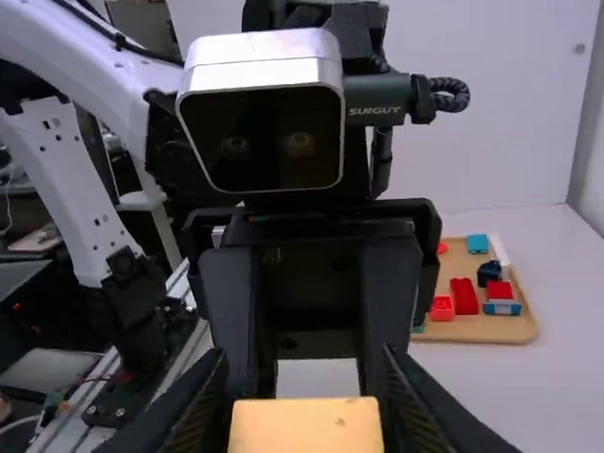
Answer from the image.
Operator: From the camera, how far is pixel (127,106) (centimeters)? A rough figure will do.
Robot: 24 cm.
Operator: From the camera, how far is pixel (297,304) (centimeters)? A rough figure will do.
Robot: 15 cm.
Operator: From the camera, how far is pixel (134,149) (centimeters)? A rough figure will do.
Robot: 25 cm.
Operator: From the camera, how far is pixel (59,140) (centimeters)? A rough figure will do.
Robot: 36 cm.
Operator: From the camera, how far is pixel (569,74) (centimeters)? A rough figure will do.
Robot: 68 cm.
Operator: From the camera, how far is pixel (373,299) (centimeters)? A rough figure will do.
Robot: 12 cm.
